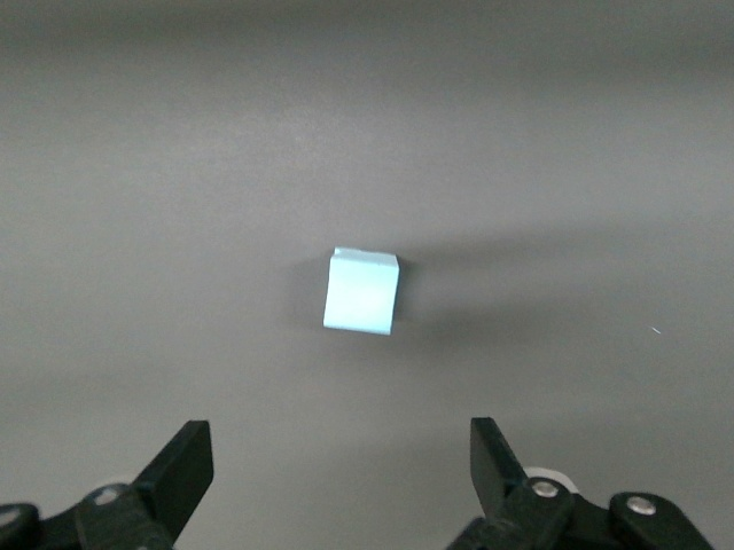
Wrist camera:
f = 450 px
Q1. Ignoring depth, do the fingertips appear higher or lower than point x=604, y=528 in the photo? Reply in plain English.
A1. The fingertips are higher in the photo.

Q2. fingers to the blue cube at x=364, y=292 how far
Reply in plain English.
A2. 21 centimetres from the fingertips.

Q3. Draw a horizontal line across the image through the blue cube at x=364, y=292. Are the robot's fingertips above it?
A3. No.

